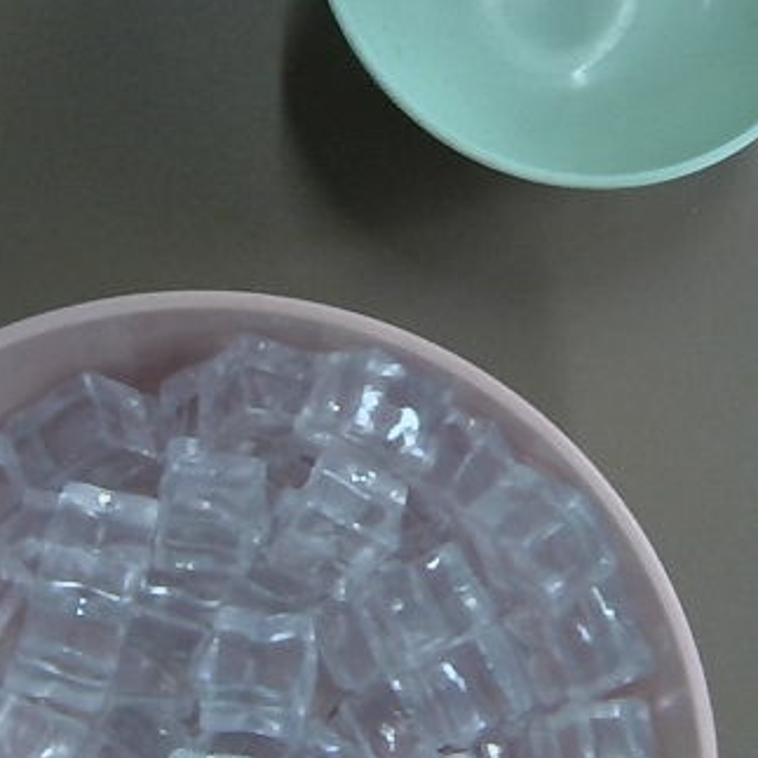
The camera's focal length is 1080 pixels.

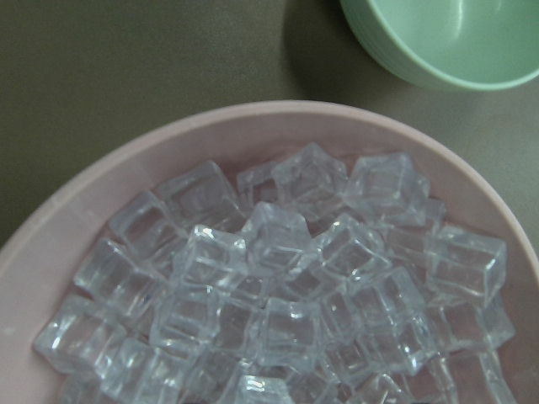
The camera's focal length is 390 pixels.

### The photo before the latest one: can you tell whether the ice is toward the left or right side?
left

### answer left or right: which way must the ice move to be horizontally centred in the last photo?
right

